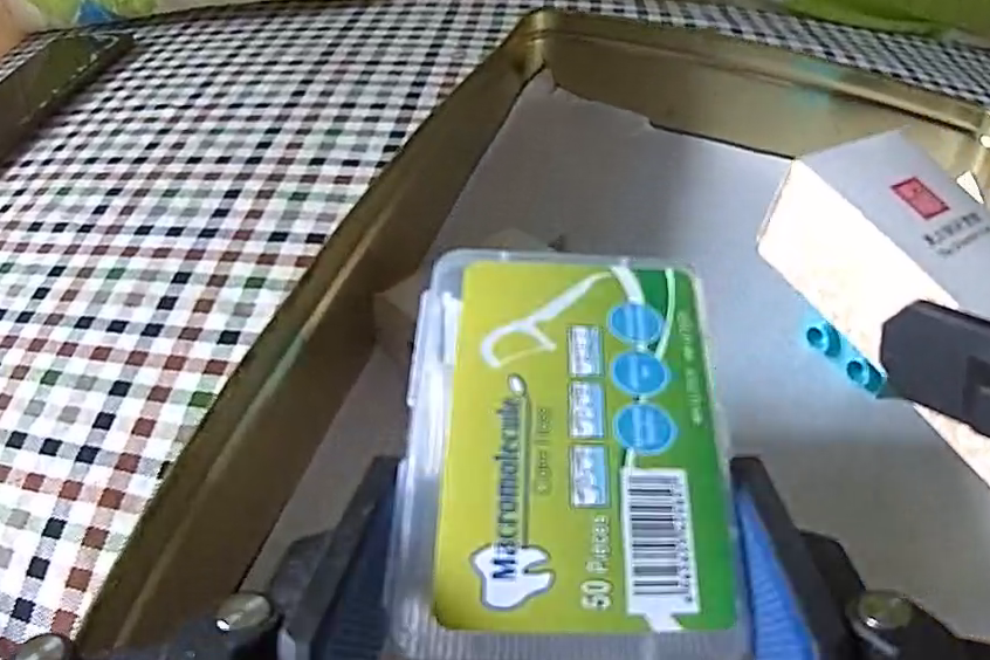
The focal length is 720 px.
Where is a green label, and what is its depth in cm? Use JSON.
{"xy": [582, 472], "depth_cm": 10.4}
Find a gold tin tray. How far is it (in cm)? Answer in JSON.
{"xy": [757, 96], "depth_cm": 26.8}
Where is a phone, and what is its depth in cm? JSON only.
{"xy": [22, 102], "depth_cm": 29.1}
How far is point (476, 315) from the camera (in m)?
0.123
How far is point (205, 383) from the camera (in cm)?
18.3
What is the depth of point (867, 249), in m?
0.125
